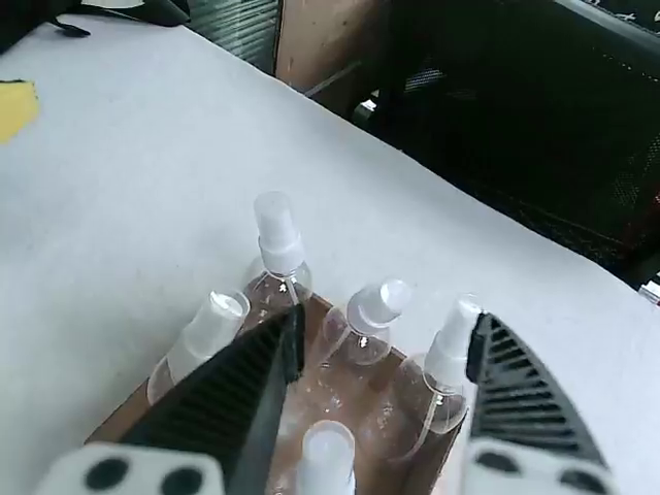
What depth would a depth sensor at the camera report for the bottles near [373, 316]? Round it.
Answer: 23 centimetres
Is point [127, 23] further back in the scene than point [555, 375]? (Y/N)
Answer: Y
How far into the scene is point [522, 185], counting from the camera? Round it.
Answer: 56 centimetres
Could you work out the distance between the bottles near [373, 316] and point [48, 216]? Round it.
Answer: 28 centimetres
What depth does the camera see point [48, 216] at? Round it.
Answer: 37 centimetres
